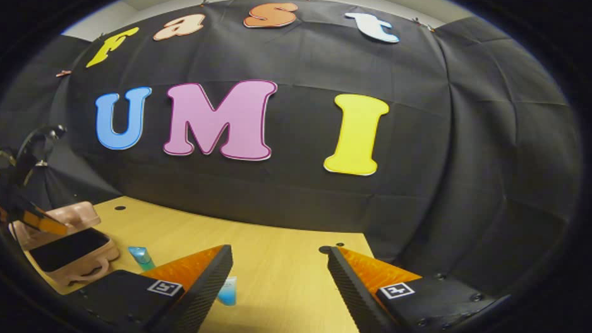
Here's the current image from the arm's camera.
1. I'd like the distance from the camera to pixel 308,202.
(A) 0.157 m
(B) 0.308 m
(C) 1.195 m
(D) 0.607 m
(D) 0.607 m
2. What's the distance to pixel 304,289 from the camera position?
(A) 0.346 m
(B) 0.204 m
(A) 0.346 m
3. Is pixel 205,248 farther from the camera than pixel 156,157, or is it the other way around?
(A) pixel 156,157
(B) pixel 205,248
(A) pixel 156,157
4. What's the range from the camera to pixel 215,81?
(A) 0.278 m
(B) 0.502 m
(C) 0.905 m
(B) 0.502 m
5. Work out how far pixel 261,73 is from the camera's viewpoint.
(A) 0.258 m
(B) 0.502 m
(B) 0.502 m
